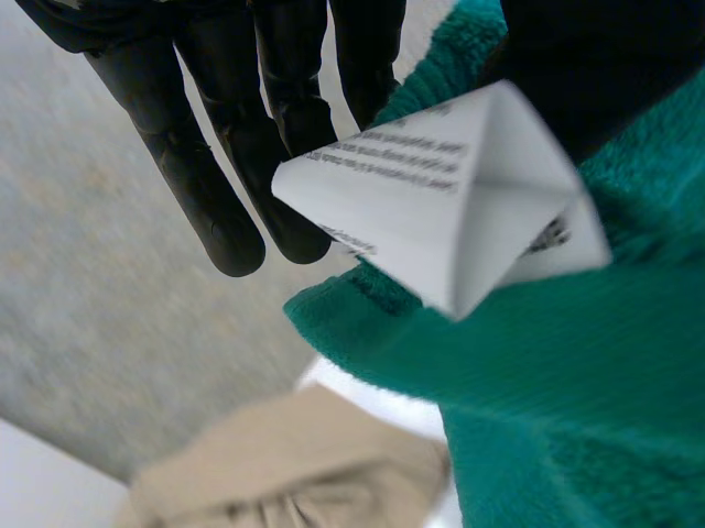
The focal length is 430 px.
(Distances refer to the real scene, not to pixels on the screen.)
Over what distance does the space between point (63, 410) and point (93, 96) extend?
1.401ft

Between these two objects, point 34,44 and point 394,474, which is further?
point 34,44

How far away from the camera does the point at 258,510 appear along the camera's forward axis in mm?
340

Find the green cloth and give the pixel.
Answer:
[551, 375]

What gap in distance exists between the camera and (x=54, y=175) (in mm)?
559

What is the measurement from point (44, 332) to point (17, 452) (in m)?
0.148

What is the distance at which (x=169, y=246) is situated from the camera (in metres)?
0.613

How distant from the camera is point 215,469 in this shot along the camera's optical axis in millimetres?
382

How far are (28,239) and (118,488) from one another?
35.9 centimetres

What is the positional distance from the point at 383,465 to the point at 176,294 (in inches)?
16.53

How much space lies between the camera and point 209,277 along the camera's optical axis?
0.634 metres

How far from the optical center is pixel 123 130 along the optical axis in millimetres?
581

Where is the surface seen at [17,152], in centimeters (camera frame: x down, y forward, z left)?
(-14.7, 54.4, 42.7)

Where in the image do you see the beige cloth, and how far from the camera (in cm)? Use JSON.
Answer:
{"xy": [288, 468], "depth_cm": 34.4}

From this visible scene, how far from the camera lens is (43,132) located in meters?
0.551

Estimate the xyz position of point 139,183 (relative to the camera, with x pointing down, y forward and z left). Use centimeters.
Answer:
(-11.7, 59.3, 29.5)

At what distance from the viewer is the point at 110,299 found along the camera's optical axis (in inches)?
23.36

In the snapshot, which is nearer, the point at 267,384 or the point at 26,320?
the point at 26,320

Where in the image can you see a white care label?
(441, 198)

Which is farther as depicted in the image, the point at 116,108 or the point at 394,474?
the point at 116,108
